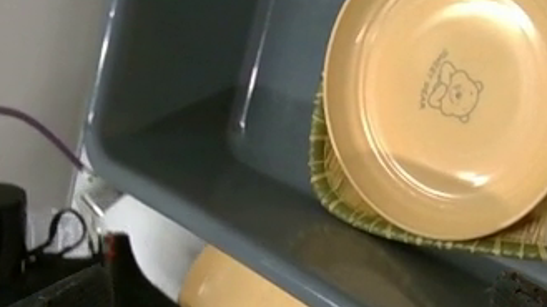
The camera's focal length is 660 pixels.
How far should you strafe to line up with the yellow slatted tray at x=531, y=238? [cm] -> 13.4 to the right
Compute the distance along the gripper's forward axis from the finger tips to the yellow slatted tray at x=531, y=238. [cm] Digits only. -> 16.4
